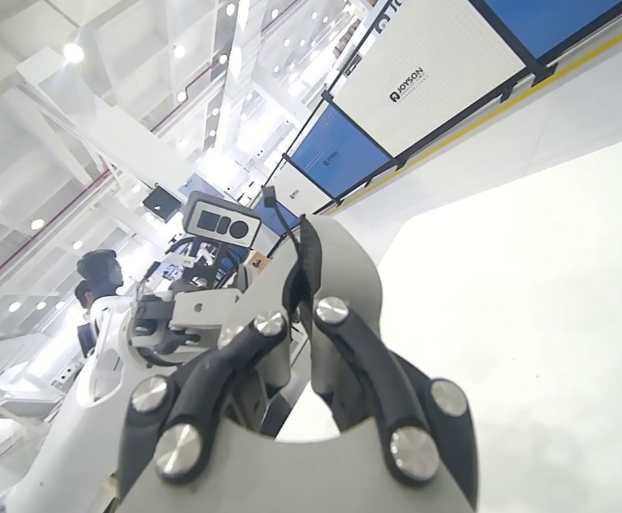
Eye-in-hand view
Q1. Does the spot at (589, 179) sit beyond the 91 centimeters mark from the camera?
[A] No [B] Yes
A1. A

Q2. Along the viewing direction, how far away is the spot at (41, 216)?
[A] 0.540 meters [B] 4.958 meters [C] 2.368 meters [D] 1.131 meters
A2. B

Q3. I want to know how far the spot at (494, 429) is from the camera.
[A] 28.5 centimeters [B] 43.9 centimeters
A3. A

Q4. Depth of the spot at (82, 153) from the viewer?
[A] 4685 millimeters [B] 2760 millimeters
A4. A

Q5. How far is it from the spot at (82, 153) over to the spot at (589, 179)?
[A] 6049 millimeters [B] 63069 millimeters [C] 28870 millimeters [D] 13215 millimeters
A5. A

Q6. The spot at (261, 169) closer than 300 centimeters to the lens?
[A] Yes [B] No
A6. B

